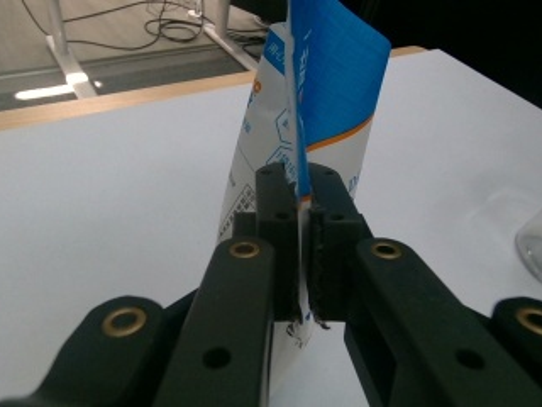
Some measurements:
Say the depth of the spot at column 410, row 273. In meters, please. Approx. 0.069 meters.
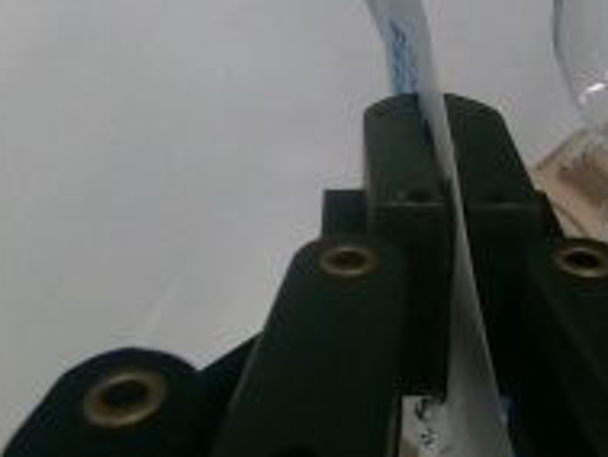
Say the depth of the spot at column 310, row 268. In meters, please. Approx. 0.078 meters.
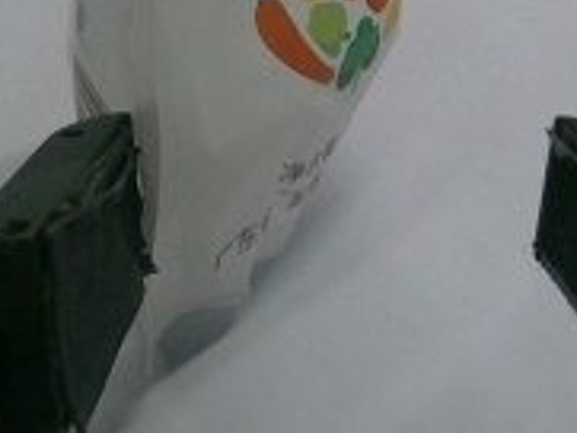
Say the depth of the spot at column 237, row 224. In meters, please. Approx. 0.105 meters.
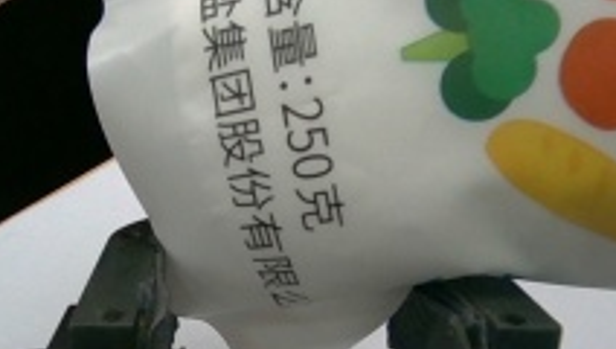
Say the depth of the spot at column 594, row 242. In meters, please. Approx. 0.084 meters.
